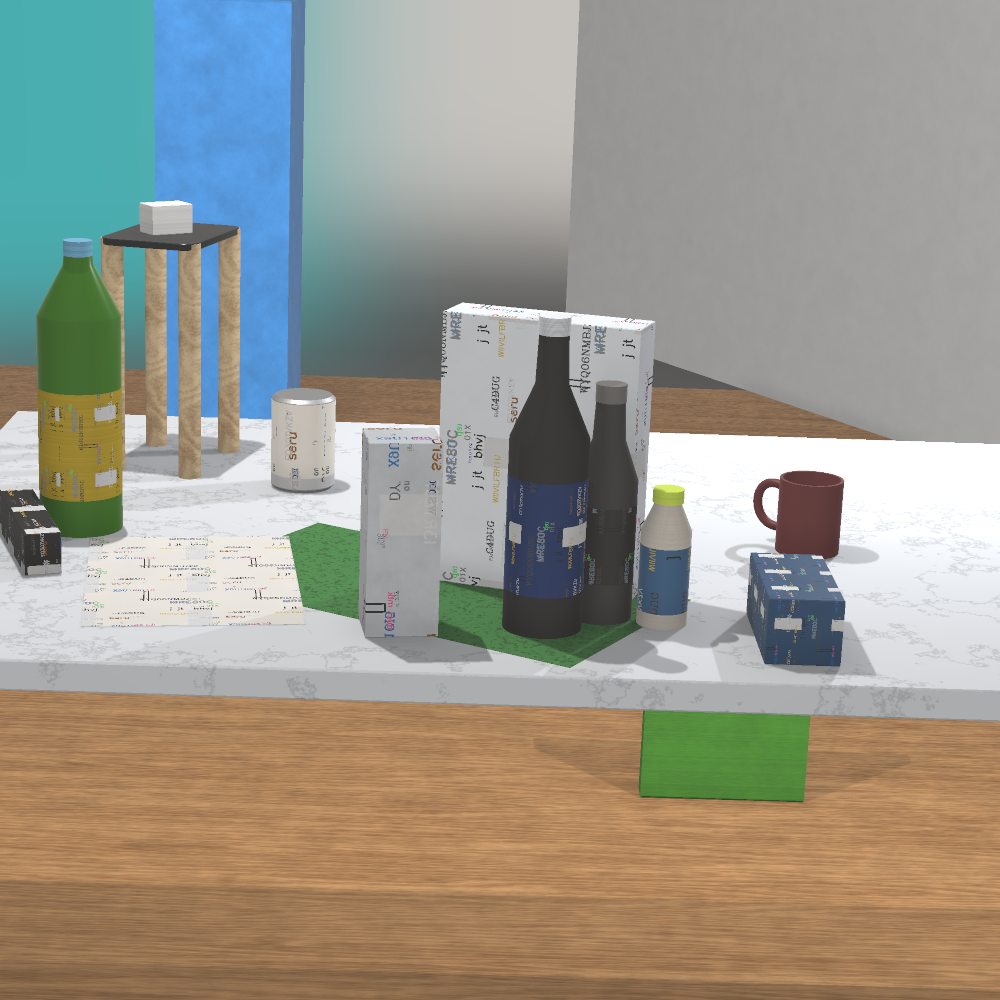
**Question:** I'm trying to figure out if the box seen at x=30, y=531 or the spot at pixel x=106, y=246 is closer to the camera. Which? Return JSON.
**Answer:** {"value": "box seen at x=30, y=531"}

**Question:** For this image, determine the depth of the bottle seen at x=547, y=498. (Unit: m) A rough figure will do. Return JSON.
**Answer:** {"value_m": 2.0}

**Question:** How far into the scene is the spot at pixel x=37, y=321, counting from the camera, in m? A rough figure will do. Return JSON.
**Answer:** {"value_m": 2.3}

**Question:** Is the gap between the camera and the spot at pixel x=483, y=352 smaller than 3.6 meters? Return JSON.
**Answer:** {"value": true}

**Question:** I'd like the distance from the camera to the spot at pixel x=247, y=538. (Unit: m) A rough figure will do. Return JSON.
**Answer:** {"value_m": 2.3}

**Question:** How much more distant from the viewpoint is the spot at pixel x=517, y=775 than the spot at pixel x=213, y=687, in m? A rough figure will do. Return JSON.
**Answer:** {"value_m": 1.7}

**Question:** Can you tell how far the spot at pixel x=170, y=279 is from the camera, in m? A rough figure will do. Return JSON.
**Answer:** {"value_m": 4.4}

